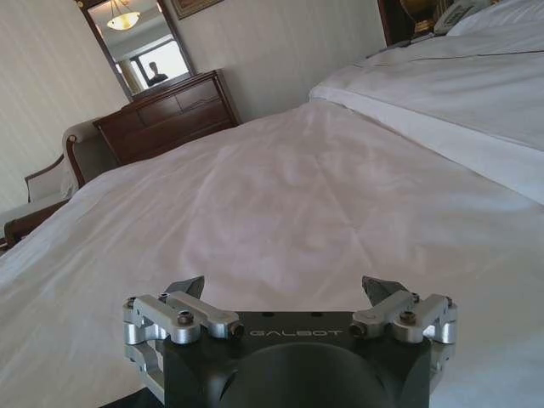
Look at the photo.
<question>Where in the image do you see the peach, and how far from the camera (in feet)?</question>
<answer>I don't see a peach.</answer>
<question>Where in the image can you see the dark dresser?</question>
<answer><167, 116></answer>
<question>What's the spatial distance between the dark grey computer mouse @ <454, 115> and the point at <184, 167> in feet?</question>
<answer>This image doesn't seem to have a dark grey computer mouse in it.</answer>
